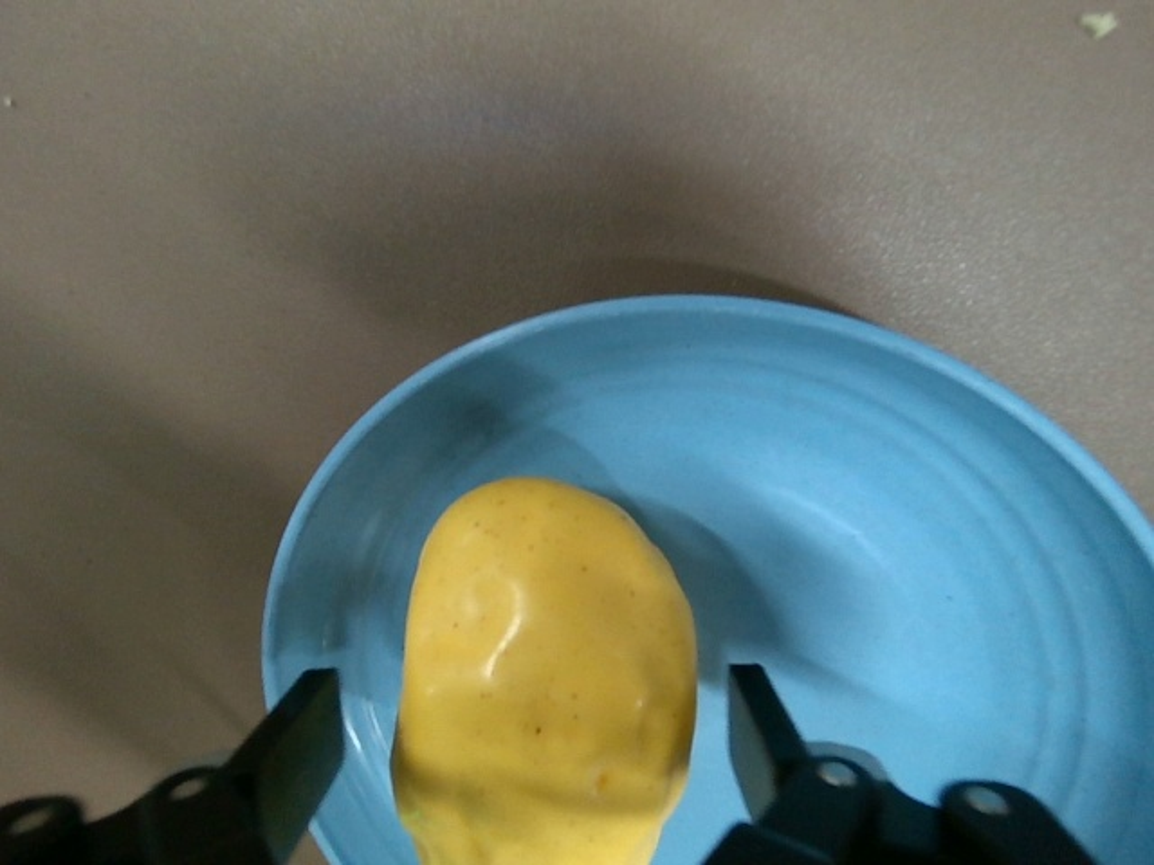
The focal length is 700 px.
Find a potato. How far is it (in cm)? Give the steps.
Pixel: (541, 678)
Edges: (402, 671), (696, 671)
Apparent size = 696 - 402 = 294 px
True size ≈ 5.3 cm
Distance from the camera = focal length × true size / apparent size = 700 × 5.3 / 294 = 12.6 cm
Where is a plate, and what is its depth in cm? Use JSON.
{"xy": [866, 539], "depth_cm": 14.3}
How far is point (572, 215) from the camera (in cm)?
14.4
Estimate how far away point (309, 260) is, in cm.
15.9
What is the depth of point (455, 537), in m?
0.124
